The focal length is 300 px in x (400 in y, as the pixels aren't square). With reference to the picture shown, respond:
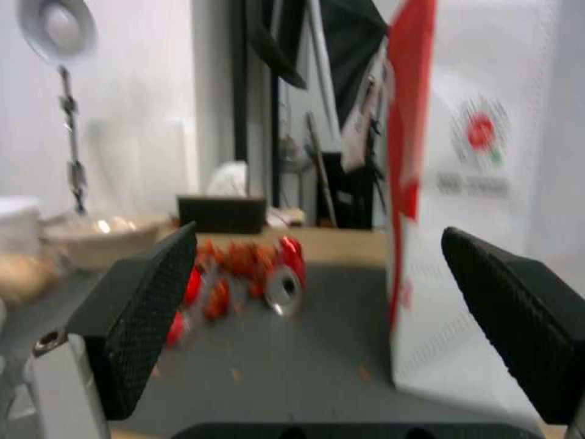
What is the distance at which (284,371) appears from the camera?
32.6 centimetres

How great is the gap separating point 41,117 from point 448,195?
1.194 meters

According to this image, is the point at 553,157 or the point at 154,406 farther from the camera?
the point at 154,406

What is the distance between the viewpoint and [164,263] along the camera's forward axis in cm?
9.3

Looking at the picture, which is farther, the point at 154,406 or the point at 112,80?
the point at 112,80

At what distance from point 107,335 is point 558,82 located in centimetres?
31.2

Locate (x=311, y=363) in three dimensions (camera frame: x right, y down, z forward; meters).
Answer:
(0.021, 0.121, 0.335)

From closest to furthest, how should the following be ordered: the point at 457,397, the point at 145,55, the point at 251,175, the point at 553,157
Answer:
the point at 553,157, the point at 457,397, the point at 145,55, the point at 251,175

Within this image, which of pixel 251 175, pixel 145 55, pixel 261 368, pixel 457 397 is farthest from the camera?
pixel 251 175

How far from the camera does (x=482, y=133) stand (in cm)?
24.4

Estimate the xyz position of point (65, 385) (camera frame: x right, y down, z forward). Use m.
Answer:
(-0.047, 0.025, 0.060)

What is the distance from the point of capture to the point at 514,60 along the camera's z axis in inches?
9.12

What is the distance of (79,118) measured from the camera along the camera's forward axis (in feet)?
3.034

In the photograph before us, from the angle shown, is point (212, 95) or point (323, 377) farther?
point (212, 95)

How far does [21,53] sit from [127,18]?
0.382 meters

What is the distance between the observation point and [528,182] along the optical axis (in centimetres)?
24.0

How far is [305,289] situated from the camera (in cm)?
50.5

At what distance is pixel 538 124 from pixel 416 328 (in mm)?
162

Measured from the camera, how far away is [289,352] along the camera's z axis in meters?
0.354

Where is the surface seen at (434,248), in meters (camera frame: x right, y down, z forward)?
(0.127, 0.019, 0.265)

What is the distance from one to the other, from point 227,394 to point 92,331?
0.837 feet

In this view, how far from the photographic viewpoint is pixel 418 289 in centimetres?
27.3

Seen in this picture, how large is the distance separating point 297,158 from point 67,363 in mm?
2045
